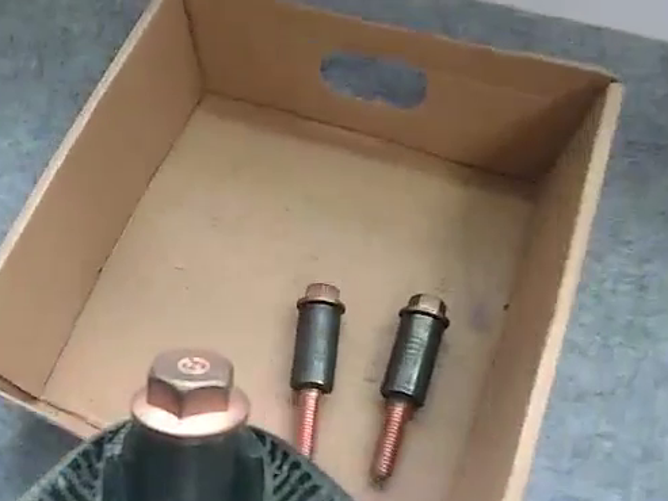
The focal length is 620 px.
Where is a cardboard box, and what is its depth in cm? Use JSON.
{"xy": [216, 182], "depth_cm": 31.0}
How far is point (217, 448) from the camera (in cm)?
10.9
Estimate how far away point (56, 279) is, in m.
0.26
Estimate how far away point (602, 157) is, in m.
0.21
